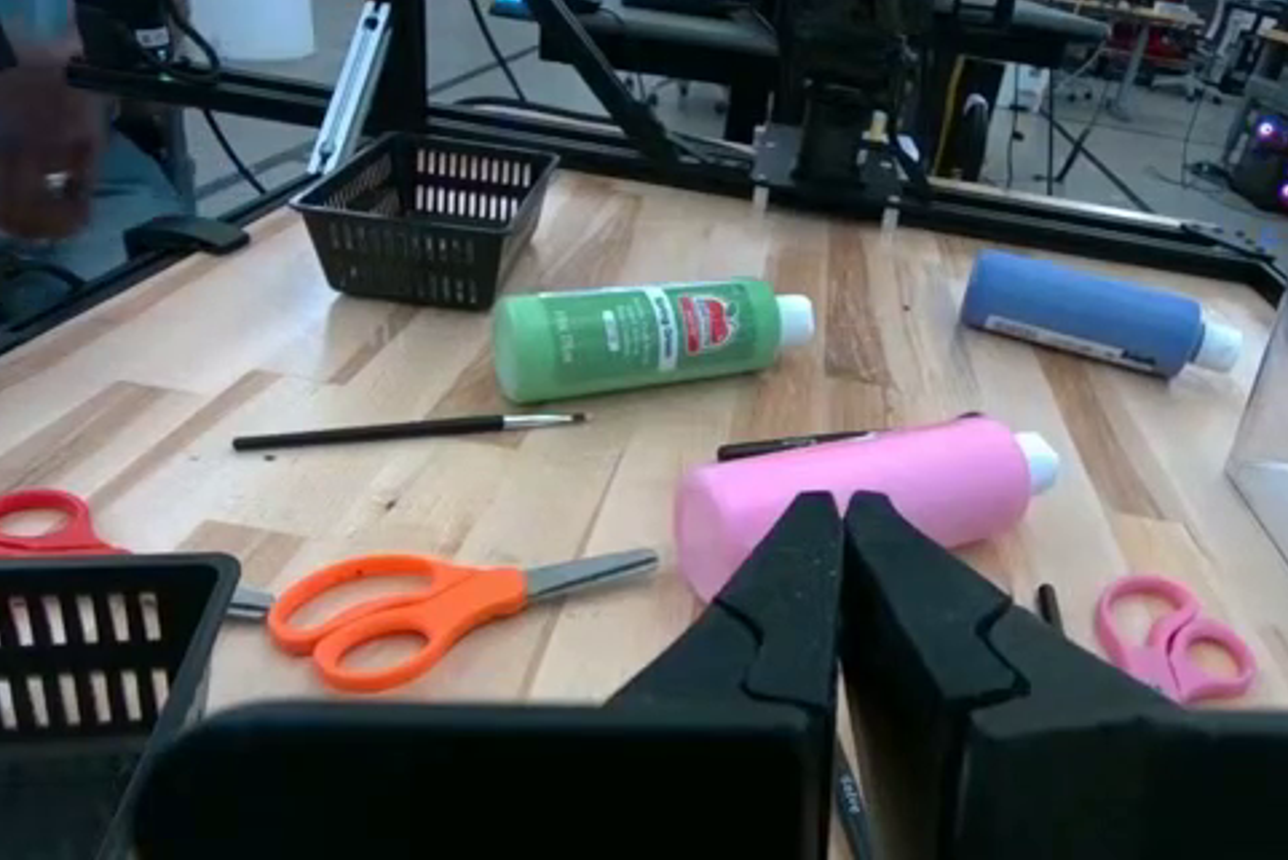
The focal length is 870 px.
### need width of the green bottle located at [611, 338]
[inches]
1.8 inches

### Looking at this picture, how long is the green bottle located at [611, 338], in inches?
6.4 inches

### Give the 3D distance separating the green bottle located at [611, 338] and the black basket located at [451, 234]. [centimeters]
11.5 centimeters

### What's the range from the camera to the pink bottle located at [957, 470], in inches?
13.1 inches

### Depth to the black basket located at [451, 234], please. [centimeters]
44.2 centimeters

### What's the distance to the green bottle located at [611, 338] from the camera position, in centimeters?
39.6 centimeters

